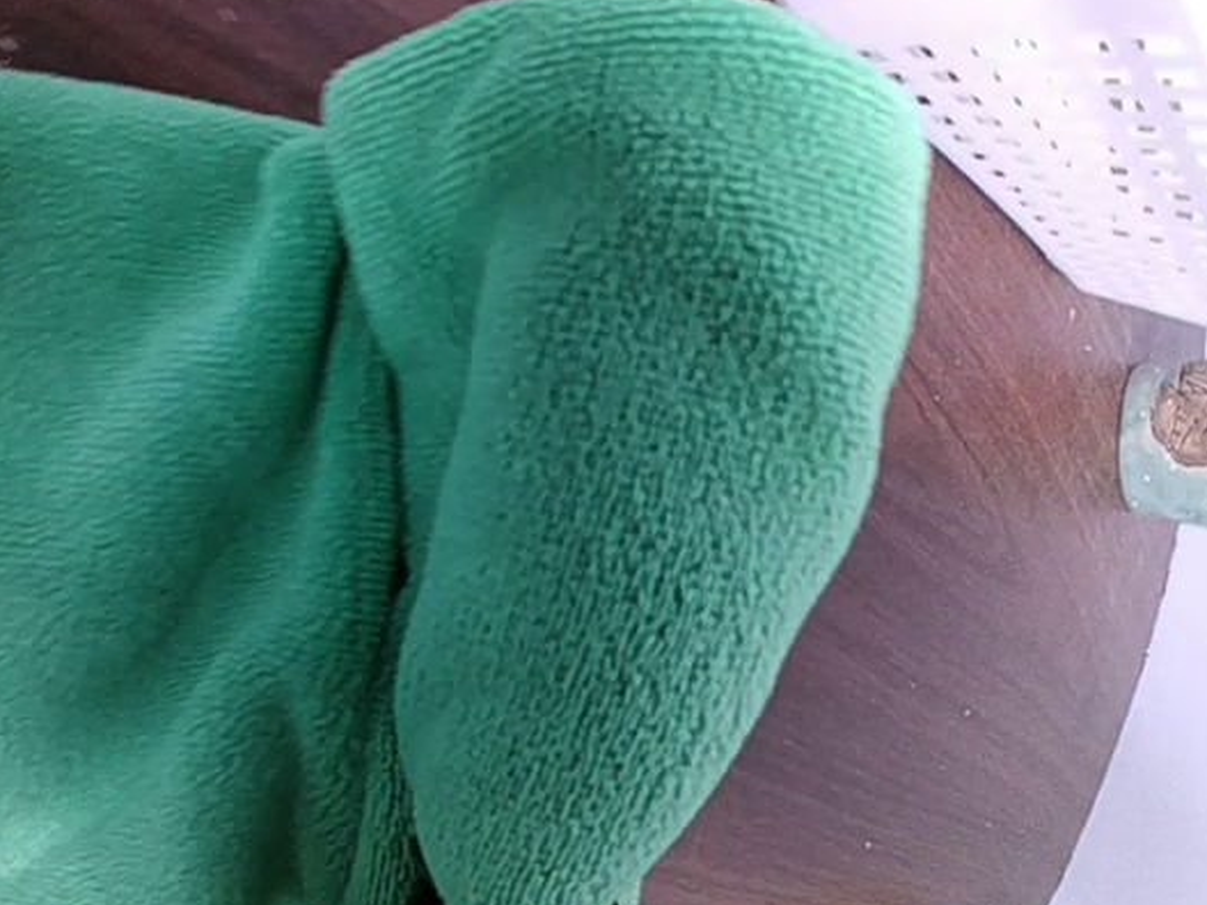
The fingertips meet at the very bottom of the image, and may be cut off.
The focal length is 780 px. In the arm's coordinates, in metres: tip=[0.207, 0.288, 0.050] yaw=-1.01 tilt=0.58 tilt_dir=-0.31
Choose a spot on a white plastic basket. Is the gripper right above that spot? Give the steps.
White plastic basket: at (1047, 35)
Going straight down, the gripper lands at: (404, 754)
Offset right in the picture ≈ 0.100 m
Offset up in the picture ≈ 0.130 m
Picture right, in the arm's axes = (cos(yaw), sin(yaw)) = (cos(-1.01), sin(-1.01)) = (0.532, -0.847)
Picture up, in the arm's axes = (-sin(yaw), cos(yaw)) = (0.847, 0.532)
Move = offset right · picture right + offset up · picture up = 0.100 · (0.532, -0.847) + 0.130 · (0.847, 0.532) = (0.163, -0.016) m
Goal = tip + move = (0.207, 0.288) + (0.163, -0.016) = (0.370, 0.272) m
Distance to move = √(0.163² + (-0.016)²) = 0.164 m
Lined up (within 0.02 m)? 0.164 ≥ 0.02, so no
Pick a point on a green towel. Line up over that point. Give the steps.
Green towel: at (278, 512)
Going straight down, the gripper lands at: (404, 754)
Offset right in the picture ≈ -0.024 m
Offset up in the picture ≈ 0.048 m
Picture right, in the arm's axes = (cos(yaw), sin(yaw)) = (cos(-1.01), sin(-1.01)) = (0.532, -0.847)
Picture up, in the arm's axes = (-sin(yaw), cos(yaw)) = (0.847, 0.532)
Move = offset right · picture right + offset up · picture up = -0.024 · (0.532, -0.847) + 0.048 · (0.847, 0.532) = (0.028, 0.046) m
Goal = tip + move = (0.207, 0.288) + (0.028, 0.046) = (0.235, 0.334) m
Distance to move = √(0.028² + 0.046²) = 0.054 m
Lined up already (within 0.02 m)? 0.054 ≥ 0.02, so no
